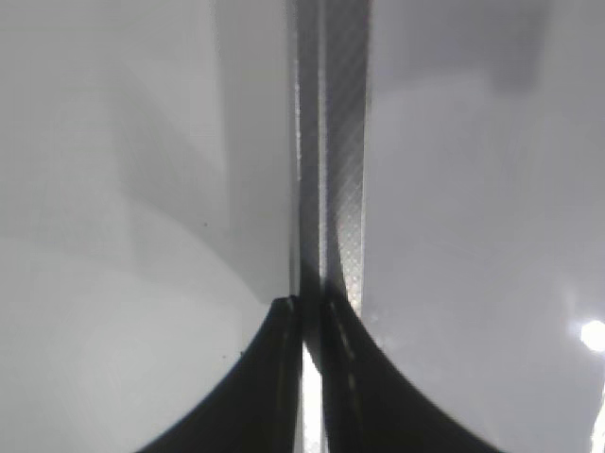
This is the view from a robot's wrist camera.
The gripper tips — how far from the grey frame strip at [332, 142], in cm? It measures 5 centimeters.
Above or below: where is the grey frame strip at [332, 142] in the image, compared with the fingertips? In the image, the grey frame strip at [332, 142] is above the fingertips.
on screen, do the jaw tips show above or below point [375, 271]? In the picture, the jaw tips are below point [375, 271].
